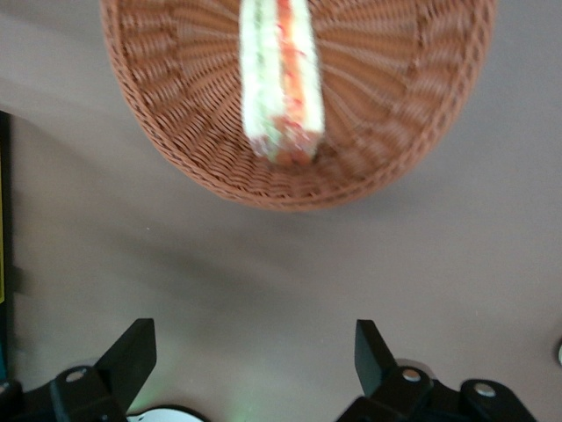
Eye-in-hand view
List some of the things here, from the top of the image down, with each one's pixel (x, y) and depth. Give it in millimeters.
brown wicker basket: [396, 75]; 294 mm
wrapped sandwich: [283, 105]; 211 mm

